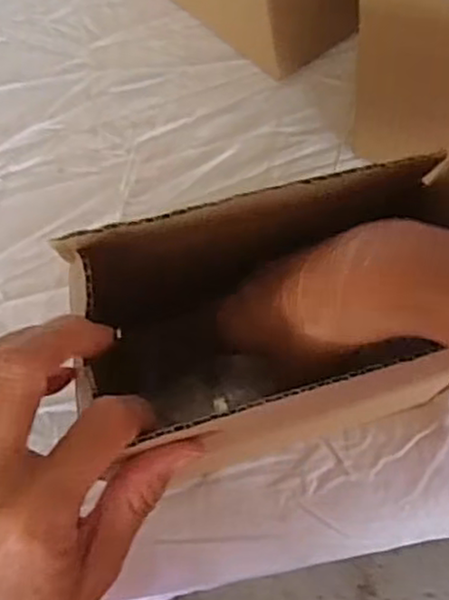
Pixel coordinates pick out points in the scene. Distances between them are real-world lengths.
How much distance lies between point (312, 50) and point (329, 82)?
0.029 m

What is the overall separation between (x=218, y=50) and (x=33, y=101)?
0.149 metres

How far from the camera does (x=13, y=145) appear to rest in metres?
0.535

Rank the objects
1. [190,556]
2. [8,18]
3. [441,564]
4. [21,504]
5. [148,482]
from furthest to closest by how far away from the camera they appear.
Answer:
1. [441,564]
2. [8,18]
3. [190,556]
4. [148,482]
5. [21,504]

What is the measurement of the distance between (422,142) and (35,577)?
0.321 meters

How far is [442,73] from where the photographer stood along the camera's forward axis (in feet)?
1.203

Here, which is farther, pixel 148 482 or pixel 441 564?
pixel 441 564

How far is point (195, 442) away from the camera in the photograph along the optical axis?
0.262 meters

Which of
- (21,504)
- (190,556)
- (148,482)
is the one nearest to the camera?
(21,504)

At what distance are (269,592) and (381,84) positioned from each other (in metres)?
0.801

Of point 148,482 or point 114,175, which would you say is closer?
point 148,482

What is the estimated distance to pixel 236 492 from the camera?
1.311ft

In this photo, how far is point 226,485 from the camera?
0.401 metres

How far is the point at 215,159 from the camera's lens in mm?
497

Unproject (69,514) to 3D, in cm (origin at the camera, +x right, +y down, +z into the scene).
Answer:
(-4.8, 6.8, 23.2)

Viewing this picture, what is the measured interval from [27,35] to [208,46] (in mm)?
157

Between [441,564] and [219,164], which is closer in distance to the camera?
[219,164]

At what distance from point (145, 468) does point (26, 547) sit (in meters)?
0.046

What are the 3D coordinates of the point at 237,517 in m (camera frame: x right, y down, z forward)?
(0.009, 0.122, 0.395)

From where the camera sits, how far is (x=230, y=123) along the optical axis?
510mm

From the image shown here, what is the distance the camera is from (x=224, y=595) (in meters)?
0.983

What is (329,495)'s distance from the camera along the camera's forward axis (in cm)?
39.1

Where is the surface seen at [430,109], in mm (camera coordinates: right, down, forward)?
(125, -115, 395)
